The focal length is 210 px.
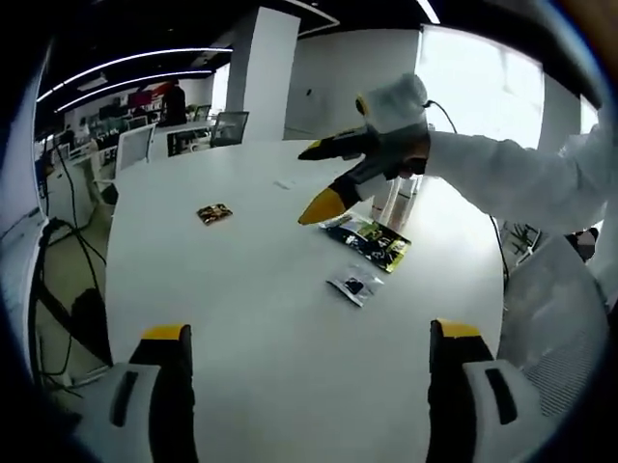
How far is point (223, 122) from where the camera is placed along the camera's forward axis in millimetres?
1838

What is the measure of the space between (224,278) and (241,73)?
296.5 centimetres

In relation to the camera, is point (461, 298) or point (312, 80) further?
point (312, 80)

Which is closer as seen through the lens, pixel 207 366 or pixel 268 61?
pixel 207 366

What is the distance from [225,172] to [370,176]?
0.529 meters

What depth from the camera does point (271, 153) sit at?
32.03 inches

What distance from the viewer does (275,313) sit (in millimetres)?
224

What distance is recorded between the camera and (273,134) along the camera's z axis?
2.795 m

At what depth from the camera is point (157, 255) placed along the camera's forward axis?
0.259m

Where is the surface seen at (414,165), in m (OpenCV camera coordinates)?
(0.125, -0.082, 0.219)

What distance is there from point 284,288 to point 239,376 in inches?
5.05

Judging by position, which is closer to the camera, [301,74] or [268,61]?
[268,61]

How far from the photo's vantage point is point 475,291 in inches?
11.08

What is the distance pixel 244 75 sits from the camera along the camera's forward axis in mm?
2003

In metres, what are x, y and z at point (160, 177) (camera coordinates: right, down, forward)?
(-0.490, -0.175, 0.507)

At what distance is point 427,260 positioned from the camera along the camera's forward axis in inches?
13.51

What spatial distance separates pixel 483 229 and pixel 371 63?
2875mm

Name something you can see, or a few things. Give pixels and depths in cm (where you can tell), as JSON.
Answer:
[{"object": "white sleeve", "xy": [502, 183]}, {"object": "white glove", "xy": [396, 101], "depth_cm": 15.7}]
